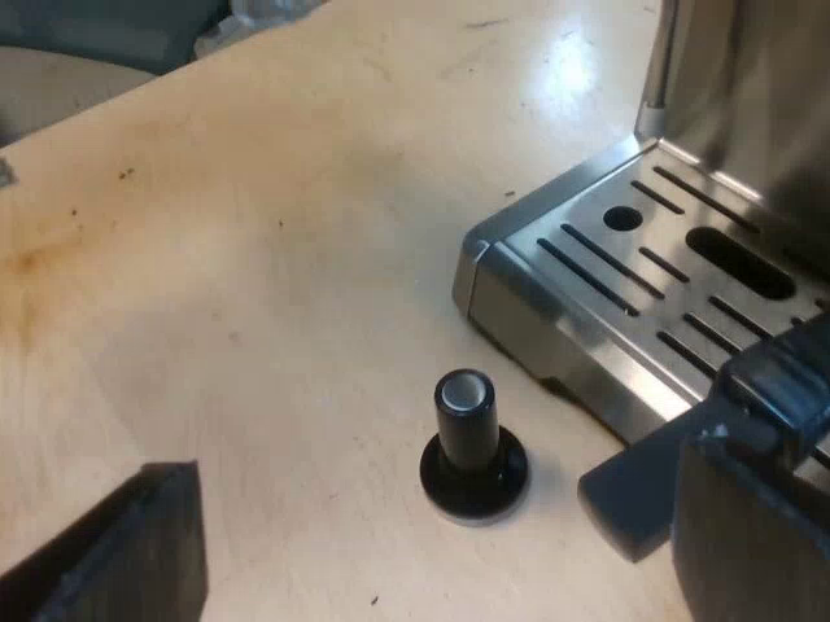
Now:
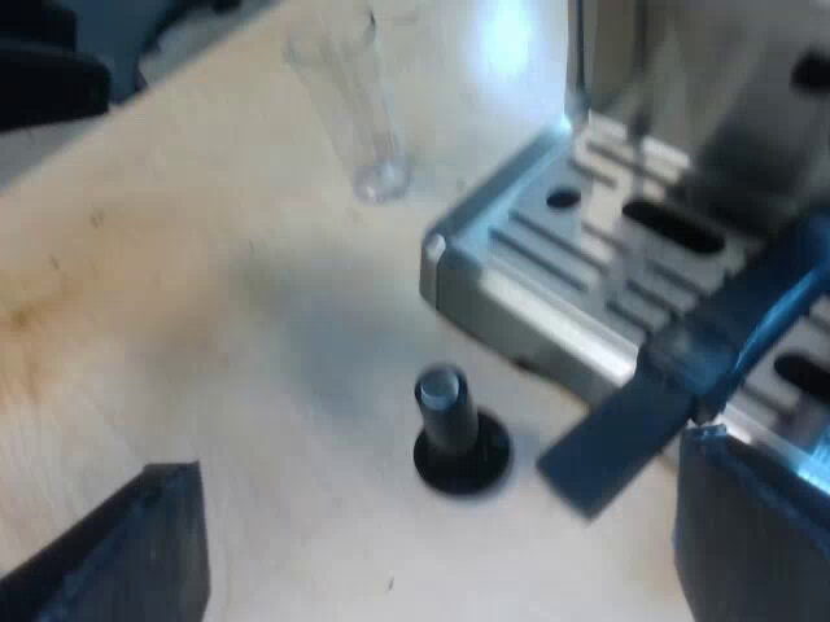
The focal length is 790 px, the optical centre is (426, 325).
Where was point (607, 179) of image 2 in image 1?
[672, 206]
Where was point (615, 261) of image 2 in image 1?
[672, 290]
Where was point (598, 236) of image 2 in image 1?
[656, 262]
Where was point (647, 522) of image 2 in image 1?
[667, 580]
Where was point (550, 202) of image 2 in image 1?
[607, 221]
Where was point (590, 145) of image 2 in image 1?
[658, 170]
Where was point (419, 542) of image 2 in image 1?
[412, 561]
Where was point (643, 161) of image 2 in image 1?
[714, 193]
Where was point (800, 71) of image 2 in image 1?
out of view
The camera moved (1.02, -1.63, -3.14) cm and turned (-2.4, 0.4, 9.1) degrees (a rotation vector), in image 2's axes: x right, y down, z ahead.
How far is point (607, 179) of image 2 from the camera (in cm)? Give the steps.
Match in image 1: (672, 206)
Lens distortion: small
Corrected for the turn = (672, 206) rotated by (2.4, -0.4, -9.1) degrees = (643, 135)
Parallax in y = 135 - 179 = -44 px
Pixels from centre = 135 - 325 = -190 px
Depth = (focal length * move down - pixels from centre * move ahead) / parallax = (790 * (-1.63) - (-190) * (-3.14)) / (-44) = (-1287.7 - 596.6) / (-44) = -1884.3 / (-44) = 42.8 cm
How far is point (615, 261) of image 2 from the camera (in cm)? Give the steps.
Match in image 1: (672, 290)
Lens distortion: small
Corrected for the turn = (672, 290) rotated by (2.4, -0.4, -9.1) degrees = (656, 219)
Parallax in y = 219 - 261 = -42 px
Pixels from centre = 219 - 325 = -106 px
Depth = (focal length * move down - pixels from centre * move ahead) / parallax = (790 * (-1.63) - (-106) * (-3.14)) / (-42) = (-1287.7 - 332.84) / (-42) = -1620.54 / (-42) = 38.6 cm
